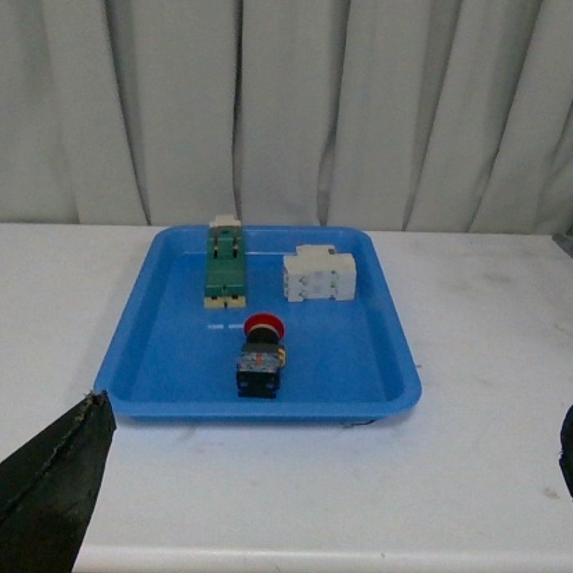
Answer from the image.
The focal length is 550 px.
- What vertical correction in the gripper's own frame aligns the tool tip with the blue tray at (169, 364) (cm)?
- 25.3cm down
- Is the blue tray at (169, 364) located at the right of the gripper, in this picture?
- No
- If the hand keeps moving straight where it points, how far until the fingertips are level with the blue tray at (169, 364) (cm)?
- 33.0cm
